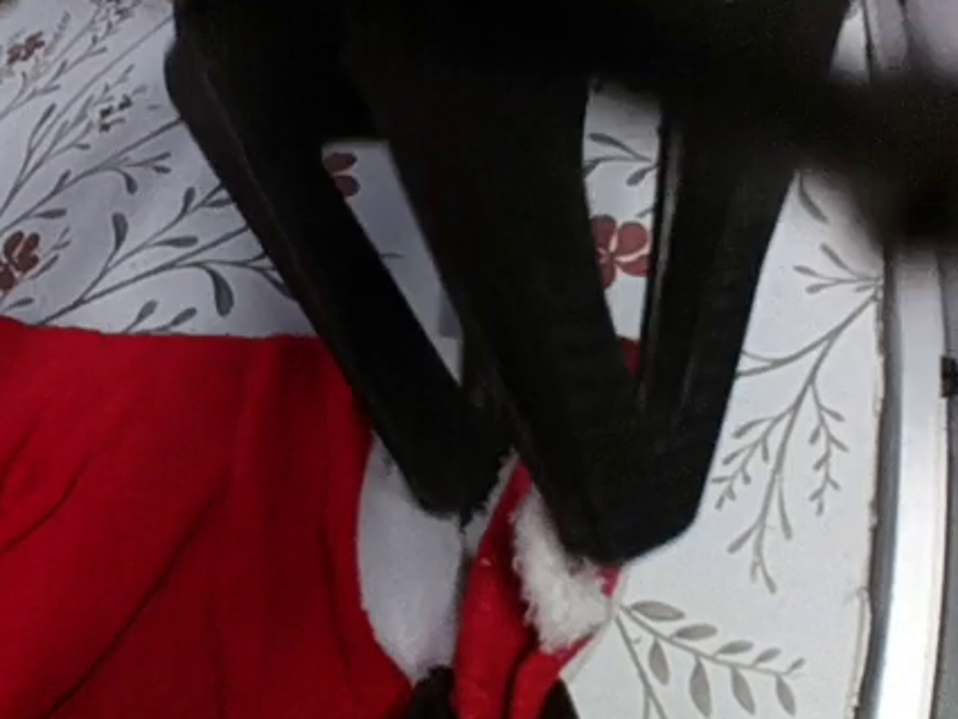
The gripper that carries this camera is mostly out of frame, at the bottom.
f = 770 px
**Question:** Say the move that gets the fingers lined up with the small white fluffy tuft at pixel (x=569, y=602). I need it in cm.
**Answer:** 0.9 centimeters to the right / 2.3 centimeters up

